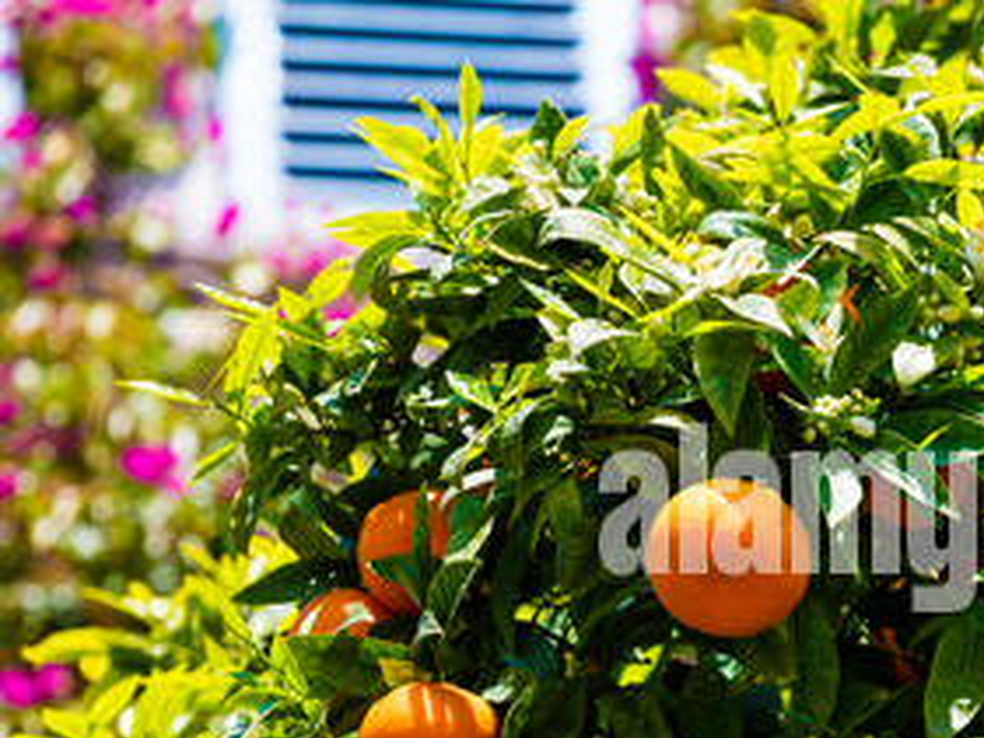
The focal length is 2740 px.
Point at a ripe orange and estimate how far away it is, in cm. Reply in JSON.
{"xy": [730, 557], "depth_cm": 115.2}
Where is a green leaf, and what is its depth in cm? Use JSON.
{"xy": [961, 673], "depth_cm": 119.5}
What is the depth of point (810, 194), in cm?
125.7
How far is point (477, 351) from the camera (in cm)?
130.3
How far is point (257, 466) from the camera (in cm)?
134.4
